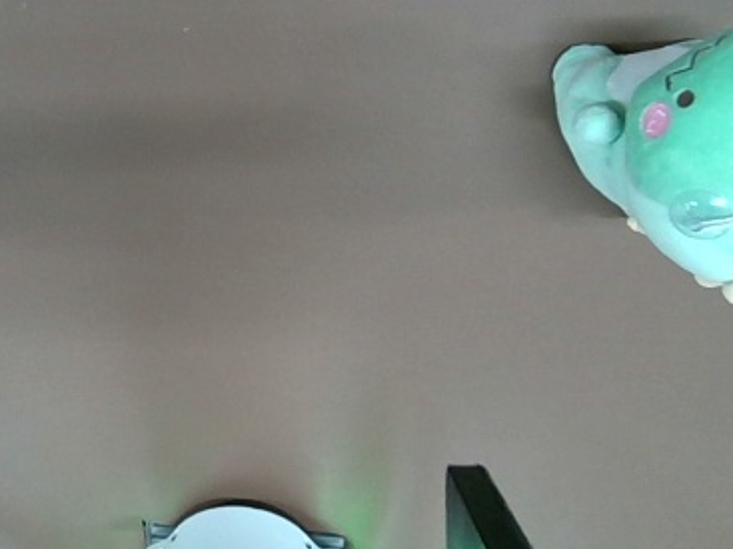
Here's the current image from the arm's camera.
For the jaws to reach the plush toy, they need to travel 8.6 inches right, 2.6 inches up and 7.3 inches forward.
